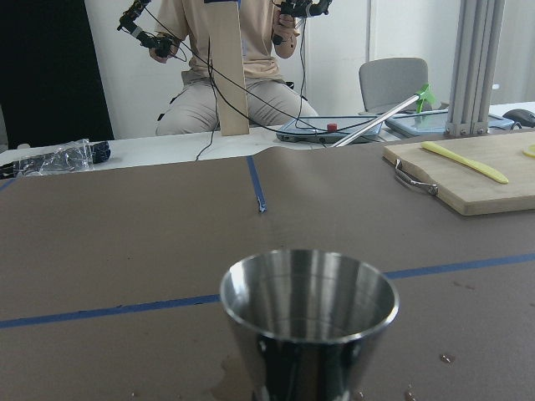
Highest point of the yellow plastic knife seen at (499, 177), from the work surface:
0.9 inches.
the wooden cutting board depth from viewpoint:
17.4 inches.
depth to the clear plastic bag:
37.4 inches.
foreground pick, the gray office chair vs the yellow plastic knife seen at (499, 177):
The yellow plastic knife.
